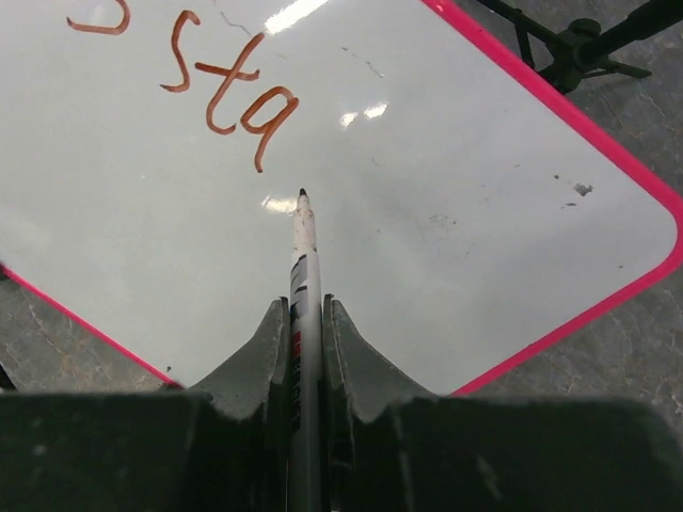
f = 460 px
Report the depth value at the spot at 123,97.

21.5 cm

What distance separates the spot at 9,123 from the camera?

24.1 cm

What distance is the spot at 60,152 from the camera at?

24.3 cm

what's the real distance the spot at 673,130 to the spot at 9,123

51.0 cm

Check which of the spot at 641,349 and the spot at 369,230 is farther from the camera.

the spot at 641,349

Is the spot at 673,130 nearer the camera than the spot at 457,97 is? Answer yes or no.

no

